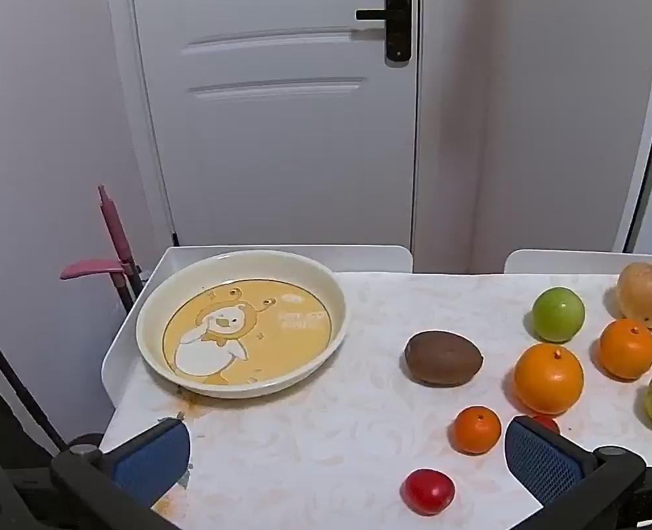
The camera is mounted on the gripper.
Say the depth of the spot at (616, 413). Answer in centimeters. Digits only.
36
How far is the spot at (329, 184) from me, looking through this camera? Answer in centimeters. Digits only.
142
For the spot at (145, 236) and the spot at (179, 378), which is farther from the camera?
spot at (145, 236)
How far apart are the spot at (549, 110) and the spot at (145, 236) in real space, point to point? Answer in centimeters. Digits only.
119
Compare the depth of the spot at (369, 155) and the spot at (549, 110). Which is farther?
spot at (369, 155)
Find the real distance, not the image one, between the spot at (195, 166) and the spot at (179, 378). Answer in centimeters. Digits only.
114
